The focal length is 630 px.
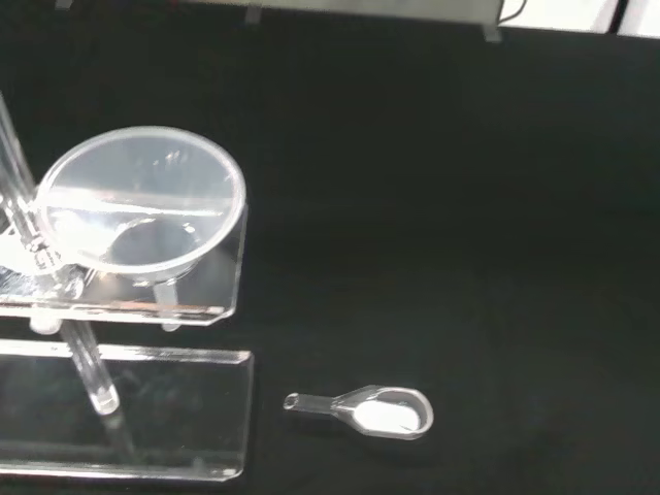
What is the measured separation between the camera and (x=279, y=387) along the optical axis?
1.563 feet

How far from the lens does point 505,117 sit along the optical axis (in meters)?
0.721

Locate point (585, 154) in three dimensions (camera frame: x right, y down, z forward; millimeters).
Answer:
(274, -103, 689)

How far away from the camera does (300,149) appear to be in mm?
656

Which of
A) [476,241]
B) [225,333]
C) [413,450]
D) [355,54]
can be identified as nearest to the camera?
[413,450]

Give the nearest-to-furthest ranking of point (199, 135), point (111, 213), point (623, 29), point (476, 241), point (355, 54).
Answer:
point (111, 213)
point (476, 241)
point (199, 135)
point (355, 54)
point (623, 29)

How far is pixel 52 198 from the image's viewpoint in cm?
29.6

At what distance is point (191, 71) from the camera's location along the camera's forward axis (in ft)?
2.376

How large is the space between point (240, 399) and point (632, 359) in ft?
1.048

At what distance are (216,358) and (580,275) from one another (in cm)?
33.2

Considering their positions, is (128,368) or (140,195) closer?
(140,195)

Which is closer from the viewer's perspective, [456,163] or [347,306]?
[347,306]

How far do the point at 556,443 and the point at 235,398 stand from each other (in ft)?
0.782

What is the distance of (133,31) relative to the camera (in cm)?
76.4

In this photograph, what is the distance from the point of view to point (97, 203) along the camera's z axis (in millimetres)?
320

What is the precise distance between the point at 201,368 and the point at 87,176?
210 mm

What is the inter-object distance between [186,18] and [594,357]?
614mm

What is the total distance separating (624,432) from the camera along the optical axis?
0.478 metres

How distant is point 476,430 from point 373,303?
0.131 meters

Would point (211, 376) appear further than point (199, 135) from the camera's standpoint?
No

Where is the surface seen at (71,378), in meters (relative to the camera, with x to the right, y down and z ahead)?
(-0.191, 0.096, 0.465)

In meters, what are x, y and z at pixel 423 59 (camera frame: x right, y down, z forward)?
(0.112, -0.235, 0.783)

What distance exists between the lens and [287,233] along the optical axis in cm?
57.7
